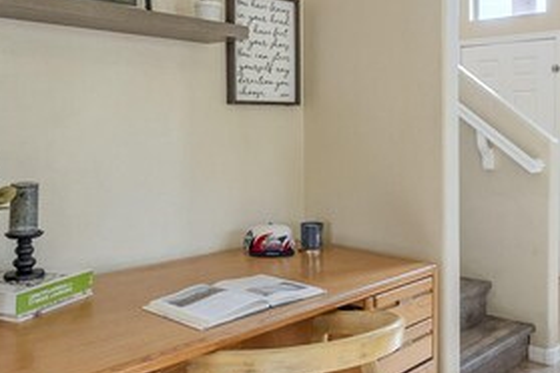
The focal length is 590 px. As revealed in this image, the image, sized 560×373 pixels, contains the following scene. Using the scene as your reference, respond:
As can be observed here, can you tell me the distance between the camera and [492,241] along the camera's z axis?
325 cm

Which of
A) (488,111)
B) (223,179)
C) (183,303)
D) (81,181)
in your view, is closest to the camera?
(183,303)

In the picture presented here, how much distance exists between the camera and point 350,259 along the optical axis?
2.23 metres

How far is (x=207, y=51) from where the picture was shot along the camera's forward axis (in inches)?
89.6

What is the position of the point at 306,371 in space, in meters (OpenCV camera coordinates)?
(0.06, 0.39, 1.32)

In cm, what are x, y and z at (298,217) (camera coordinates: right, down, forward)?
(9, 13, 267)

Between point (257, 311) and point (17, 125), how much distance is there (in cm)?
92

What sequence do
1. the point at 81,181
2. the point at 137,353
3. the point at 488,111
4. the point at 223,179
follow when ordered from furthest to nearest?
1. the point at 488,111
2. the point at 223,179
3. the point at 81,181
4. the point at 137,353

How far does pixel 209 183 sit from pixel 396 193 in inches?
28.6

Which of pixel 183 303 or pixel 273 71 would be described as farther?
pixel 273 71

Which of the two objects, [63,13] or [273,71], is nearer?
[63,13]

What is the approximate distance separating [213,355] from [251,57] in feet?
4.47

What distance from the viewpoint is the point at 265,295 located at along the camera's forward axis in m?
1.71

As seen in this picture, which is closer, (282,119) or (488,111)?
(282,119)

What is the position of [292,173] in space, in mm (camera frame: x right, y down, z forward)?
(62, -65, 2629)

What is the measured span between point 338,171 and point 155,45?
913mm

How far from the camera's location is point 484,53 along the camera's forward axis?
5318 millimetres

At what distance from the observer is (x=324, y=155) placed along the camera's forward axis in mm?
2577

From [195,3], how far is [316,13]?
62 cm

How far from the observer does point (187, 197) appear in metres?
2.28

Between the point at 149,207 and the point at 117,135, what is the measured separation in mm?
283

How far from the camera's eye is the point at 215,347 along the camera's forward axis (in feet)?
4.80

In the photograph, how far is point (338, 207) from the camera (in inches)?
100
